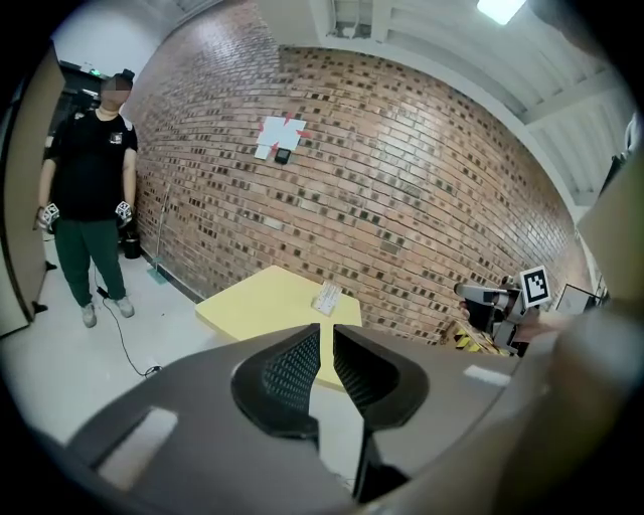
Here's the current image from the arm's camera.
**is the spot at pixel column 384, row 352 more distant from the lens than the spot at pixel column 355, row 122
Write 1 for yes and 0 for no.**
0

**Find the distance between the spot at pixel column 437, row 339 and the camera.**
0.940 m

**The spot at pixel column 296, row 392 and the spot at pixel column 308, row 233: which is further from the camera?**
the spot at pixel column 308, row 233

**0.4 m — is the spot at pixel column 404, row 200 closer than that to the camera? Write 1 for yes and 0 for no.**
0

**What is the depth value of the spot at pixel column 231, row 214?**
0.962 m

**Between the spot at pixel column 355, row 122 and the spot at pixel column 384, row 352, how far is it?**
1.095 m

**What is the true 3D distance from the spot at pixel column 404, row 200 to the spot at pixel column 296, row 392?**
0.960 m

